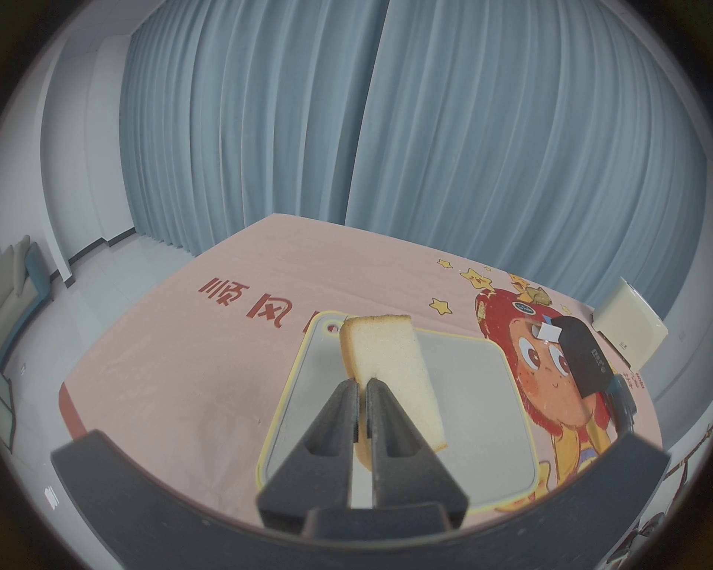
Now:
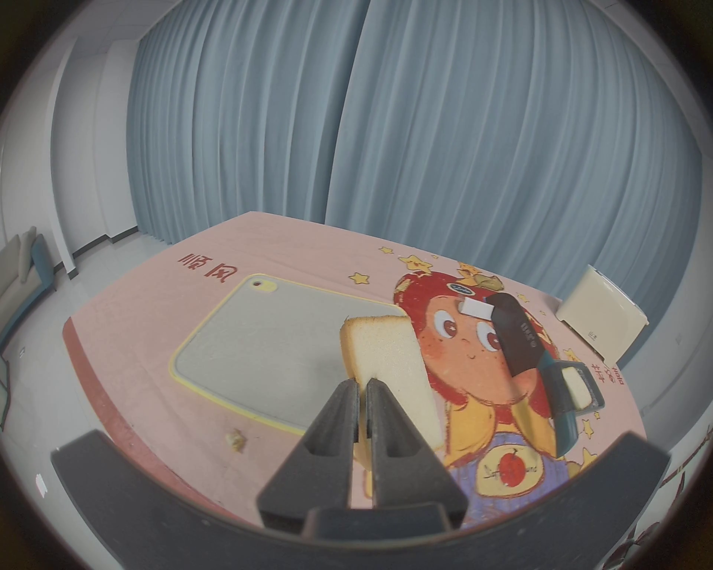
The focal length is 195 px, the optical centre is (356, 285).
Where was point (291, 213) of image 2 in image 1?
[307, 213]
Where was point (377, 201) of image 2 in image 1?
[402, 199]
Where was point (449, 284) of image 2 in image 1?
[514, 303]
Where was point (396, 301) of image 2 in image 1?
[484, 332]
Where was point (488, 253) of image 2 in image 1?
[511, 254]
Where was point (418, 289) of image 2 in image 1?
[494, 313]
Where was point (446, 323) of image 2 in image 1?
[529, 352]
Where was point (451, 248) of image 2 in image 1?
[476, 249]
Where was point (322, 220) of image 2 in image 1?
[344, 221]
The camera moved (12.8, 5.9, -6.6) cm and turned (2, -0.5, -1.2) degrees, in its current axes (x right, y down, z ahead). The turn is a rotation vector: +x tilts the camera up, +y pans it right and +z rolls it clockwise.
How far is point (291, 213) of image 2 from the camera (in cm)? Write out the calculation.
Match in image 1: (307, 213)
Lens distortion: small
With the camera's turn undone = (307, 213) rotated by (-2, 0.5, 1.2) degrees = (311, 220)
Parallax in x = 311 − 291 = 20 px
Pixels from centre = 311 − 356 = -45 px
Depth = (focal length × move right − pixels from centre × move ahead) ÷ parallax = (195 × 12.8 − (-45) × (-6.6)) ÷ 20 = (2496 − 297) ÷ 20 = 2199 ÷ 20 = 110.0 cm
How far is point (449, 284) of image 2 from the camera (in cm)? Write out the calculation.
Match in image 1: (514, 303)
Lens distortion: too large to triangulate
Depth by eye ≈ 40.0 cm
